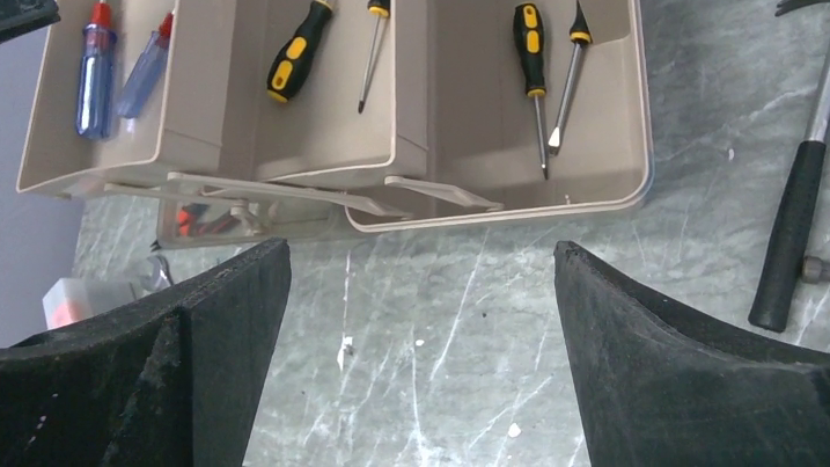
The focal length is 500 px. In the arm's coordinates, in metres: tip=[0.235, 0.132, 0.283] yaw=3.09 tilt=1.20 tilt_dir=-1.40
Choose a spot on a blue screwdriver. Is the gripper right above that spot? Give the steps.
Blue screwdriver: at (93, 124)
Spot straight below the gripper: (610, 296)
Offset right in the picture ~ -0.331 m
Offset up in the picture ~ 0.128 m
Picture right, in the arm's axes = (cos(yaw), sin(yaw)) = (cos(3.09), sin(3.09)) = (-0.999, 0.052)
Picture up, in the arm's axes = (-sin(yaw), cos(yaw)) = (-0.052, -0.999)
Move = offset right * picture right + offset up * picture up = -0.331 * (-0.999, 0.052) + 0.128 * (-0.052, -0.999) = (0.324, -0.145) m
Goal = tip + move = (0.235, 0.132) + (0.324, -0.145) = (0.559, -0.013) m
Distance to move = sqrt(0.324**2 + (-0.145)**2) = 0.355 m
Lined up (within 0.02 m)? 0.355 >= 0.02, so no
